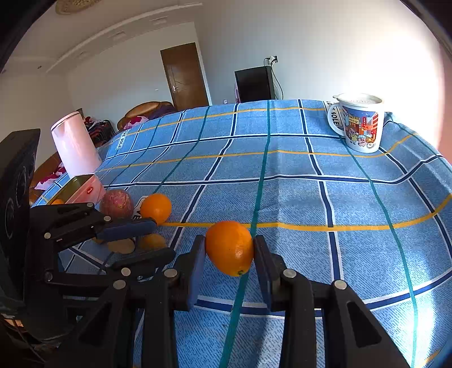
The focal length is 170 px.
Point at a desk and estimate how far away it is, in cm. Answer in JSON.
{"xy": [310, 184], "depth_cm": 19.2}
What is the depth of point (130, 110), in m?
3.124
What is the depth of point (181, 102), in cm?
384.3
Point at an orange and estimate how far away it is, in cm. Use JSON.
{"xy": [229, 248], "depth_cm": 10.5}
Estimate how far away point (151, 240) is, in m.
0.145
